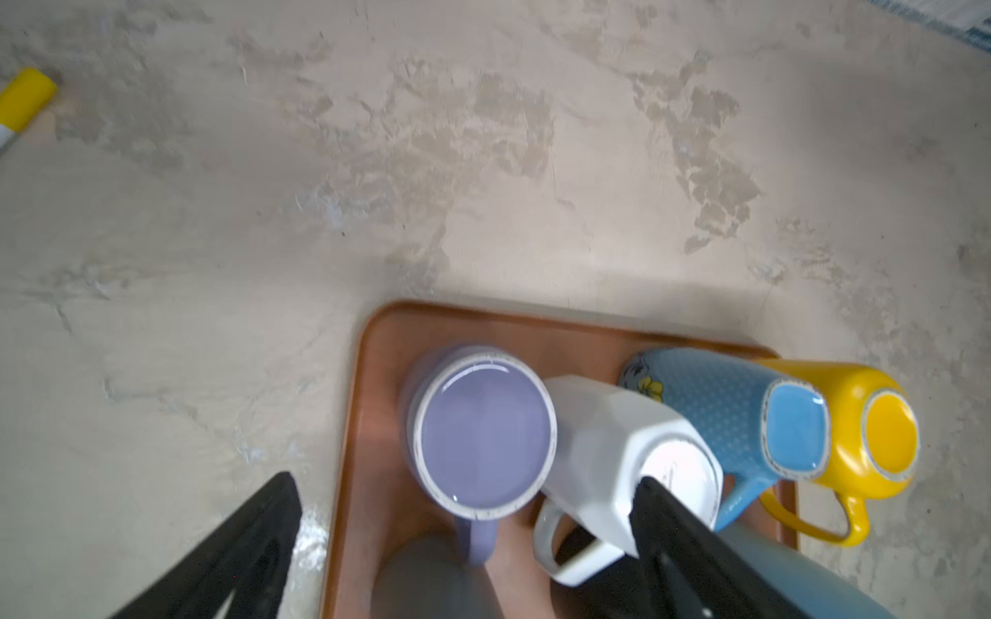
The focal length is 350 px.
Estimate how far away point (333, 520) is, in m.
0.224
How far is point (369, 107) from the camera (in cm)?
27.0
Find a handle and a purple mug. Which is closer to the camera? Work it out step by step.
Handle: at (858, 525), depth: about 22.5 cm
Purple mug: at (476, 409), depth: about 17.3 cm
Compare the depths: 17.3 < 22.5
Closer to the camera: purple mug
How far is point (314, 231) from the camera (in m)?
0.249
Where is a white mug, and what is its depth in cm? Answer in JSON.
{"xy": [624, 437], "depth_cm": 16.6}
